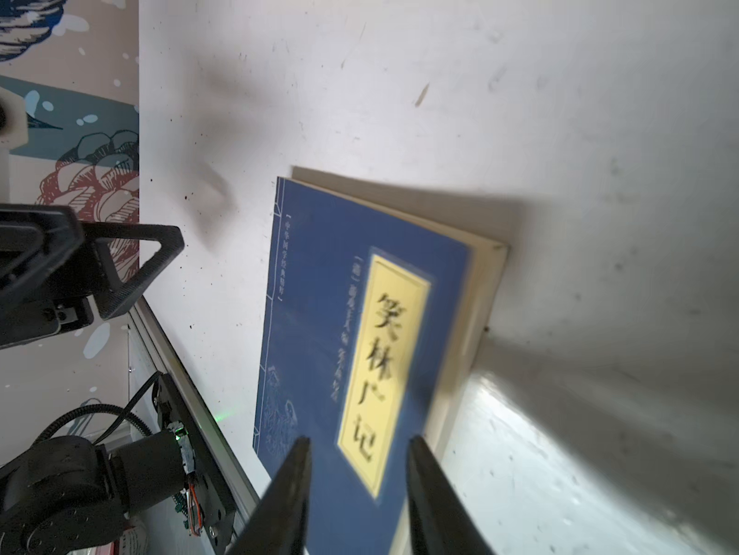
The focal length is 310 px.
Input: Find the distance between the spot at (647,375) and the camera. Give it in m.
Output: 0.086
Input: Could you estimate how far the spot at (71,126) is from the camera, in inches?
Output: 15.8
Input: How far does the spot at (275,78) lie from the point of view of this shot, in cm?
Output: 18.1
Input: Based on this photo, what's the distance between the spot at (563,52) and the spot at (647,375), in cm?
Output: 8.6
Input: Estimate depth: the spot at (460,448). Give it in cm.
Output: 12.6
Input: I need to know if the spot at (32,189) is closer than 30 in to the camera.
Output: yes
